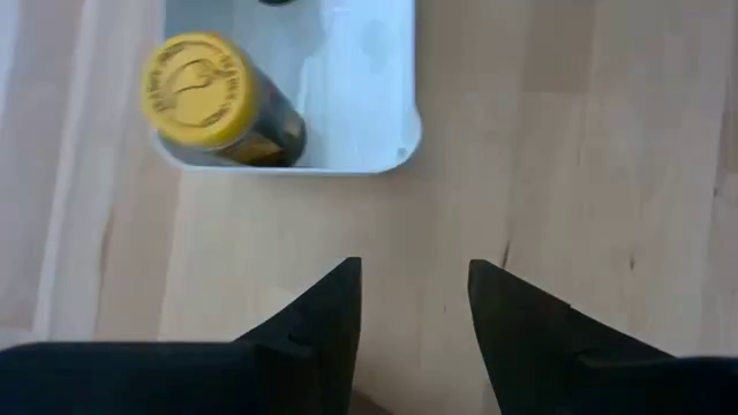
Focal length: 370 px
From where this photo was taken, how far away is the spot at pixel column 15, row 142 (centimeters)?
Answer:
27.7
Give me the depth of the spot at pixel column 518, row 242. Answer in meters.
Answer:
0.261
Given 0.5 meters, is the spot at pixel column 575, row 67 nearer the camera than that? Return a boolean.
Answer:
True
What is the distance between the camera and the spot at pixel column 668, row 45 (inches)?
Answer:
10.3
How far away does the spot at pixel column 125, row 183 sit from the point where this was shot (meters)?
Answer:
0.273
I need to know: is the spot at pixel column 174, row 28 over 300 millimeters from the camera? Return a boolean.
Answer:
False
